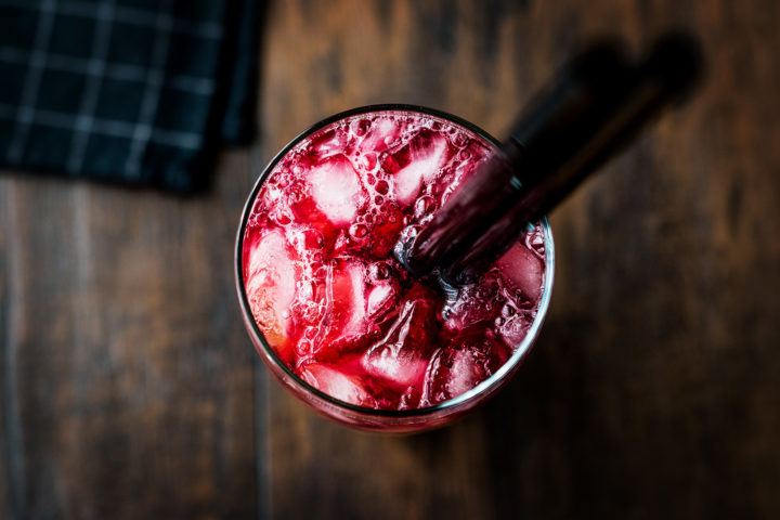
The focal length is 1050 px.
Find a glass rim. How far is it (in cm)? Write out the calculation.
Position in the image: (329, 398)
Edges: (273, 157), (494, 387)
Size in the image = sqrt((494 - 273)^2 + (387 - 157)^2) = 319 px
Real size ≈ 7.8 cm
Distance = focal length * real size / size in the image = 1050 * 7.8 / 319 = 25.7 cm
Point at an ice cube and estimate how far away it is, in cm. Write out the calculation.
Position in the image: (271, 284)
Edges: (269, 232), (274, 346)
Size in the image = sqrt((274 - 269)^2 + (346 - 232)^2) = 114 px
Real size ≈ 2.9 cm
Distance = focal length * real size / size in the image = 1050 * 2.9 / 114 = 26.7 cm
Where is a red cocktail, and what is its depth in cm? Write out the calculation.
Position in the image: (360, 281)
Edges: (314, 128), (447, 420)
Size in the image = sqrt((447 - 314)^2 + (420 - 128)^2) = 321 px
Real size ≈ 8.3 cm
Distance = focal length * real size / size in the image = 1050 * 8.3 / 321 = 27.1 cm
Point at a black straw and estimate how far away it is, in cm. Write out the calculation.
Position in the image: (551, 153)
Edges: (413, 272), (688, 36)
Size in the image = sqrt((688 - 413)^2 + (272 - 36)^2) = 362 px
Real size ≈ 6.8 cm
Distance = focal length * real size / size in the image = 1050 * 6.8 / 362 = 19.7 cm
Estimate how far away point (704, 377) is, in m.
0.354
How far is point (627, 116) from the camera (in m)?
0.189
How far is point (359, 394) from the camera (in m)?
0.266
